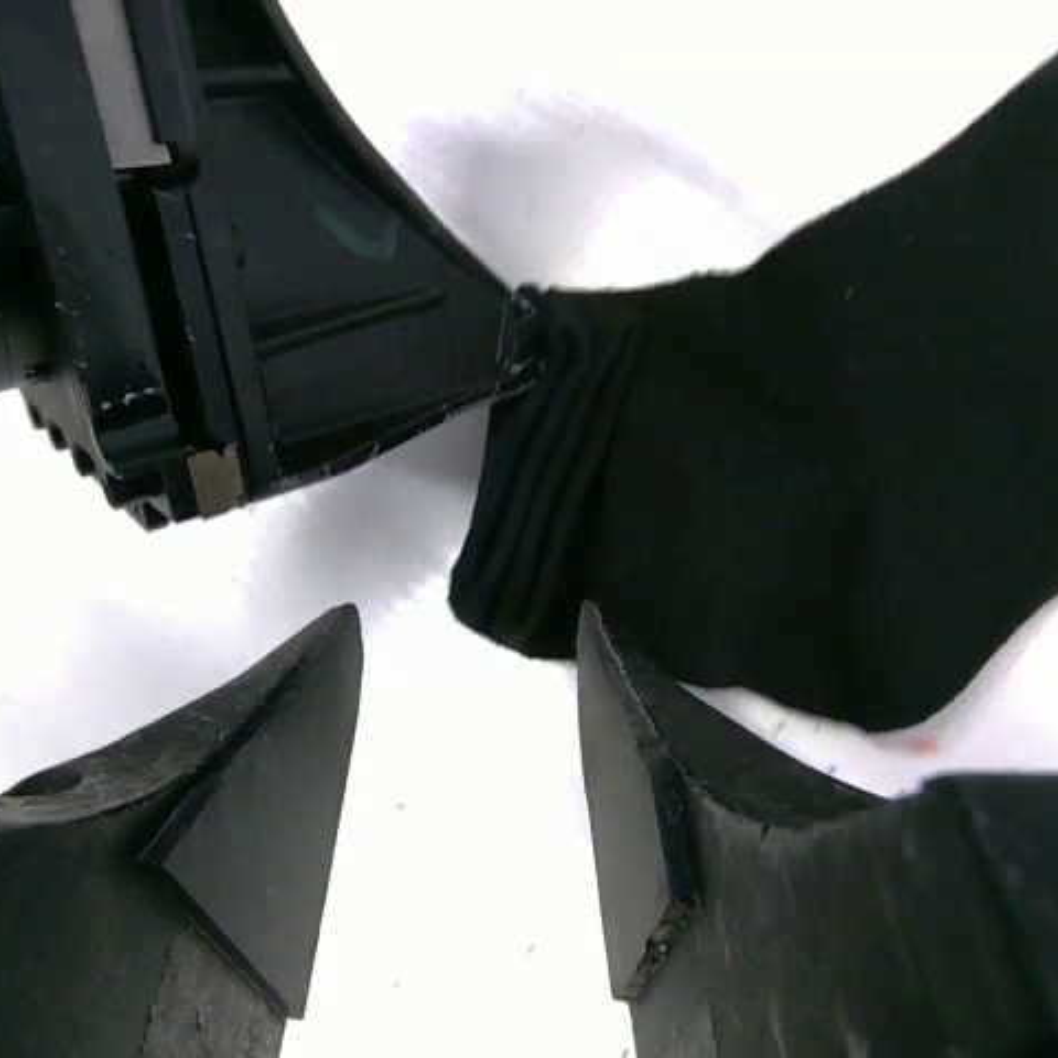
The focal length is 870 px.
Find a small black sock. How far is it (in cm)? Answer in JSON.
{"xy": [818, 468], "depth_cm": 17.9}
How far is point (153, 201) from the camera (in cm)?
11.7
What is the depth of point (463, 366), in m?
0.170
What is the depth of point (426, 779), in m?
0.209
